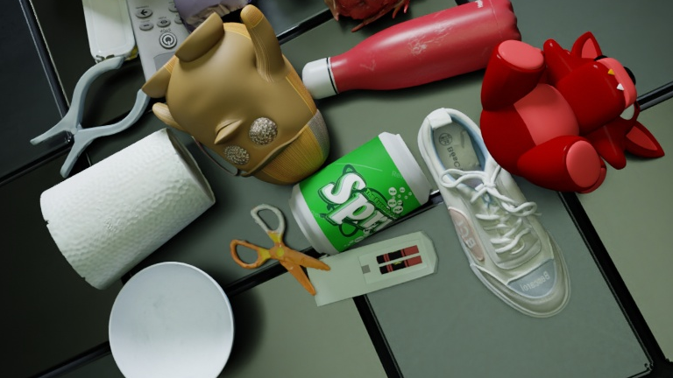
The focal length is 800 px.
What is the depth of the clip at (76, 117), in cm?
100.0
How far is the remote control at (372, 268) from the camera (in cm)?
88.4
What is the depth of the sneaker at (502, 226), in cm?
83.1
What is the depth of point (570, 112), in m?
0.736
